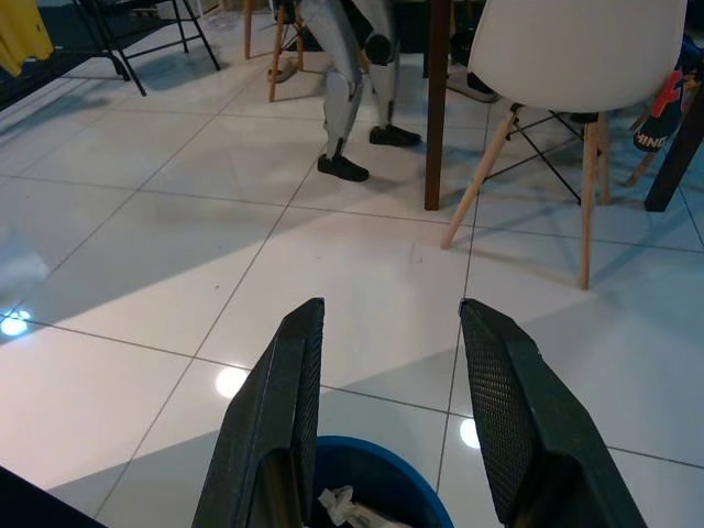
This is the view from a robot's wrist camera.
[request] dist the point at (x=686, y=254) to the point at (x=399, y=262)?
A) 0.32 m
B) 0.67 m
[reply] B
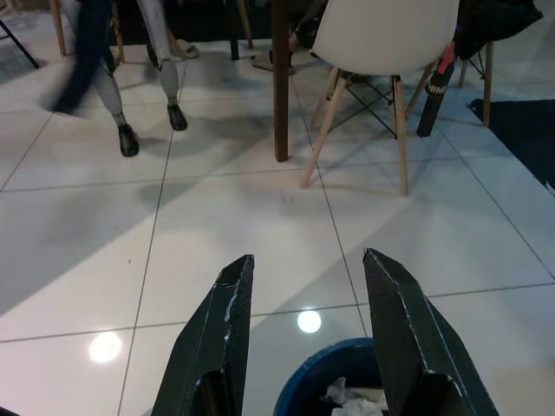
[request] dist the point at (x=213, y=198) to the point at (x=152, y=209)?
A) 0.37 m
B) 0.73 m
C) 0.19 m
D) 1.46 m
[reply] C
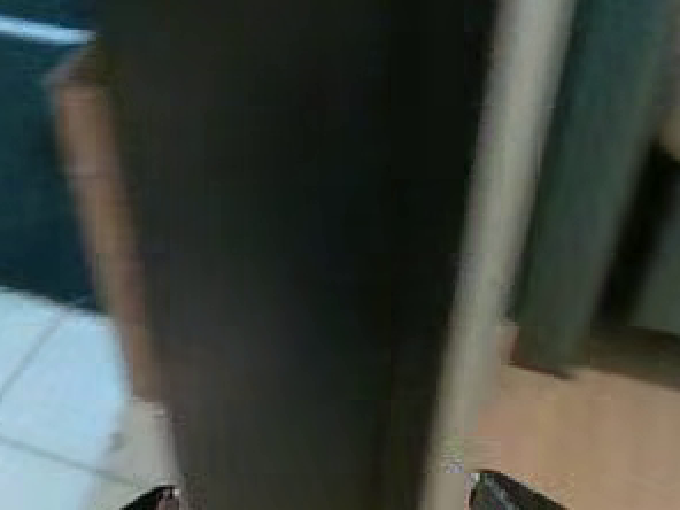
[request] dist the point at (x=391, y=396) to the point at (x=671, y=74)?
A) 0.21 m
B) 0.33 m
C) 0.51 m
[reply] C
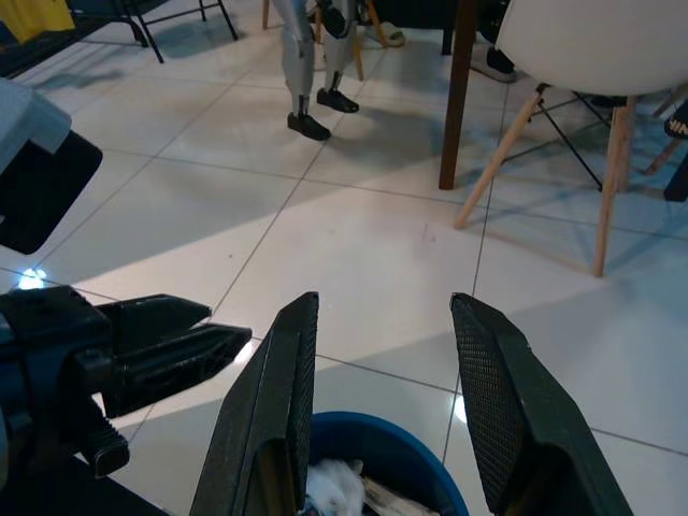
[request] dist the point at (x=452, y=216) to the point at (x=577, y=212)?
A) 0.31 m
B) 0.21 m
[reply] A
